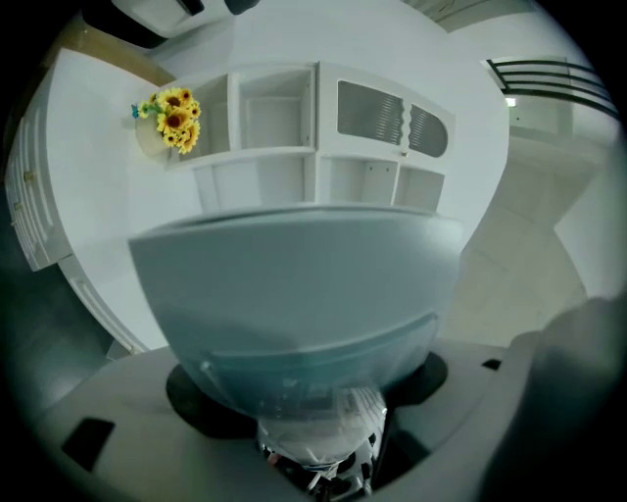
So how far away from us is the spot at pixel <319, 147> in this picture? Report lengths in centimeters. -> Around 39.3 centimeters.
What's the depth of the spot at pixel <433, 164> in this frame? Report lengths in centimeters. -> Around 47.7 centimeters.
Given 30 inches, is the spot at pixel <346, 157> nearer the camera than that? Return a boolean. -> True
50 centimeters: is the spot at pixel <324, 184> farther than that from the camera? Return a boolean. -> True
